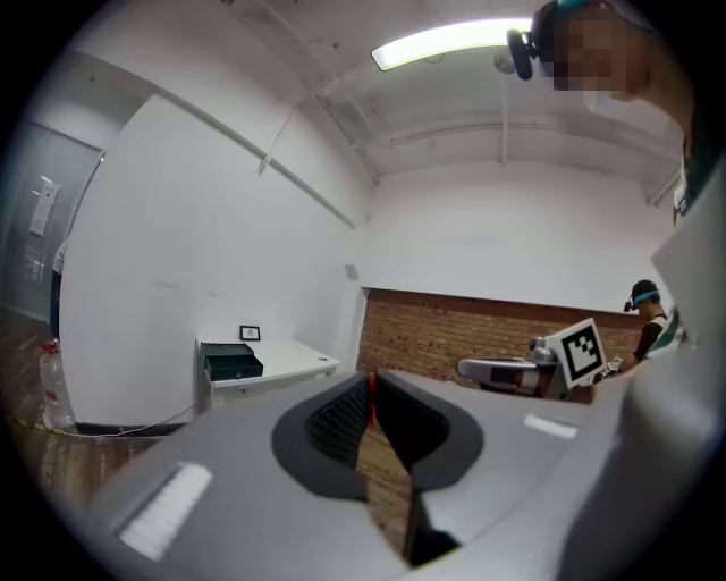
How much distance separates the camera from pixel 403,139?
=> 1.60 meters
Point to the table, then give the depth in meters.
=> 289,367, 0.85 meters
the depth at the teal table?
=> I don't see the teal table anywhere in the frame.
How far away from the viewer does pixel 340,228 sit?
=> 1.84 meters
